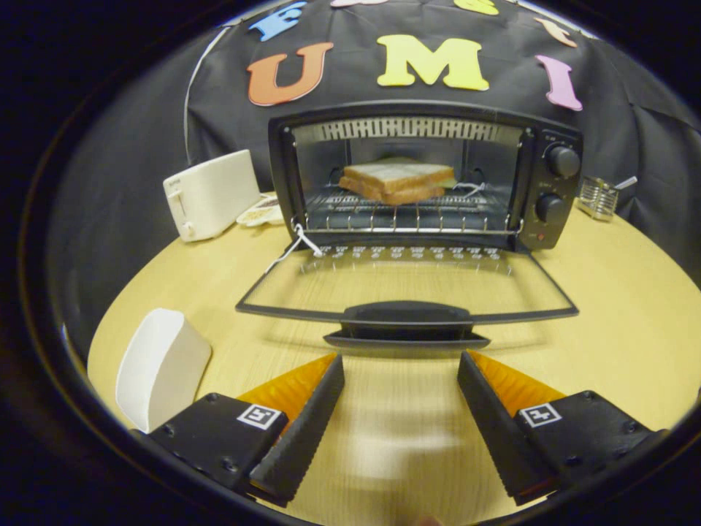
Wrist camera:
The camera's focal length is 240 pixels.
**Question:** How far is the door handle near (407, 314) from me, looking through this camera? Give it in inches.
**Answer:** 6 inches

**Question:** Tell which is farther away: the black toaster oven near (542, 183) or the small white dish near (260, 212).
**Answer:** the small white dish

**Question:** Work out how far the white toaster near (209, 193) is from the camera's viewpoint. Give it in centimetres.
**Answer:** 36 centimetres

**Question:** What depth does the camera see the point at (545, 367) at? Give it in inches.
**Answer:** 5 inches

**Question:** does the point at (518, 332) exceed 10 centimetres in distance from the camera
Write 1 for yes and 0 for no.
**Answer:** 1

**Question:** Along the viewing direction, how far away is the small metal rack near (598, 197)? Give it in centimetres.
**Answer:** 29 centimetres

